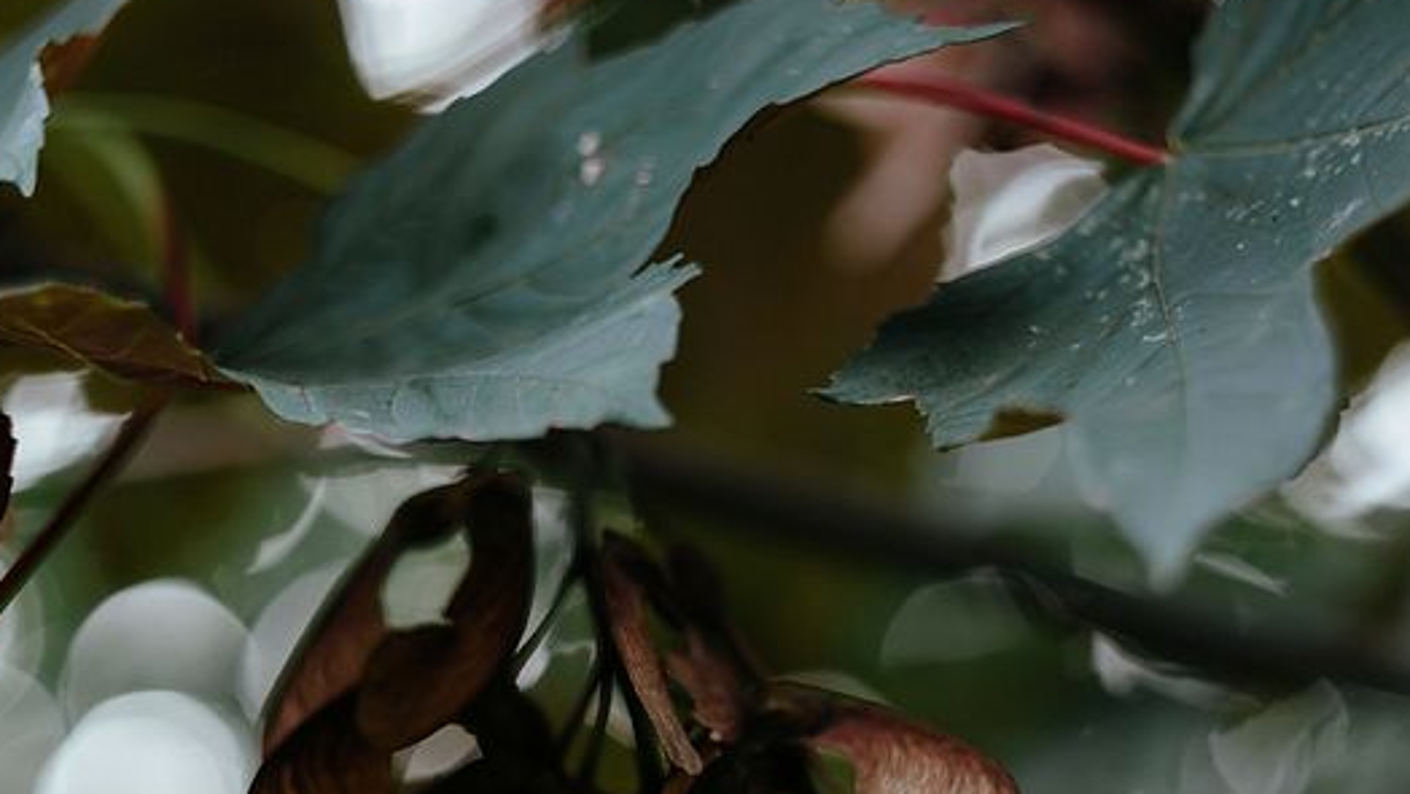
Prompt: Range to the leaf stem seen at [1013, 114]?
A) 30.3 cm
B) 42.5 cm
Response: A) 30.3 cm

